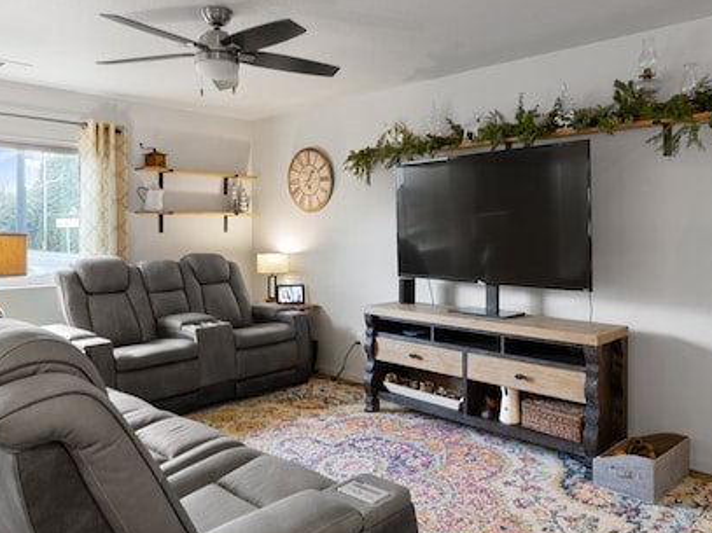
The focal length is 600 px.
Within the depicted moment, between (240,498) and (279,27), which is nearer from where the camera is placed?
(240,498)

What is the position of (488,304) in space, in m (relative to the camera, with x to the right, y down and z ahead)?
(0.82, 0.24, 3.90)

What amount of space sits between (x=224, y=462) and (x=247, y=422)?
1957 millimetres

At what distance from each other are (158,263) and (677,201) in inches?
141

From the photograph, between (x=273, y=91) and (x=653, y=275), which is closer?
(x=653, y=275)

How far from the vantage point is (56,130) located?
4.55 m

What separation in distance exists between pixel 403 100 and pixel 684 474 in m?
3.03

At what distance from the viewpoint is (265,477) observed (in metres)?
1.95

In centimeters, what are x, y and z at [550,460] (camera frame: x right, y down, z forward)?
(106, 107, 350)

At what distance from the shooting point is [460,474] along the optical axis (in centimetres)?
327

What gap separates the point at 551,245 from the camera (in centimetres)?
367

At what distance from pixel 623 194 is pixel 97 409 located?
338 cm

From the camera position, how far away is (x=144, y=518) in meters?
1.16

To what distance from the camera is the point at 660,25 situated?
348 centimetres

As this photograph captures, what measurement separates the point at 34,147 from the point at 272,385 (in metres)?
2.66

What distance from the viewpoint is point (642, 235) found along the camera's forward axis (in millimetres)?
3631

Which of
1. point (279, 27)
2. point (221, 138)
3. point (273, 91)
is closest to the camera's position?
point (279, 27)

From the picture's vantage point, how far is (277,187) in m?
5.71

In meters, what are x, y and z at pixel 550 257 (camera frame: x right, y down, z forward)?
(1.13, -0.06, 3.68)

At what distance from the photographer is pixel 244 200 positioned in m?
5.80

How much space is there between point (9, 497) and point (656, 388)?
3450 millimetres

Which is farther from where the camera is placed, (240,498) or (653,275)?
(653,275)

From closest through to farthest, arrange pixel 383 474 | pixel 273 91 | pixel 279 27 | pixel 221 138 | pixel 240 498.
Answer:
1. pixel 240 498
2. pixel 279 27
3. pixel 383 474
4. pixel 273 91
5. pixel 221 138
